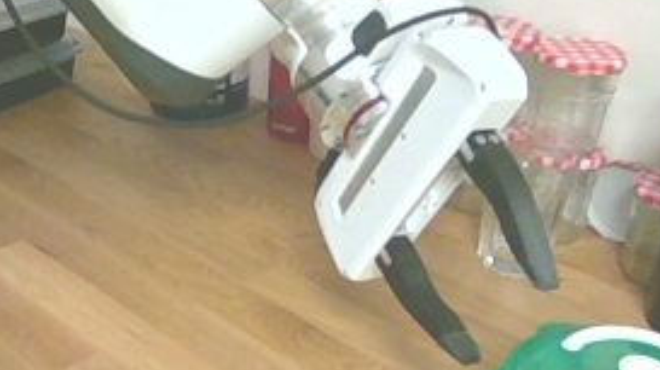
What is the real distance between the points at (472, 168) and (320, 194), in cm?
15.1
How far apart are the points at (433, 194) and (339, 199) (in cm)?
7.5
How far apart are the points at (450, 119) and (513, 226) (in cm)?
7.5
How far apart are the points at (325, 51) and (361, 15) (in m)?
0.036
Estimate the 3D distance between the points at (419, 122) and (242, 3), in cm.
13.4
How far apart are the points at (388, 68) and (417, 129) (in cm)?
4.3
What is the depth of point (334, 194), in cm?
68.6
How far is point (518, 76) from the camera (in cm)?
55.6
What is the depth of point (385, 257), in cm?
65.3
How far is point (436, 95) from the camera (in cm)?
57.8
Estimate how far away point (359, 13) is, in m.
0.643
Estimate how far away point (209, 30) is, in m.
0.604
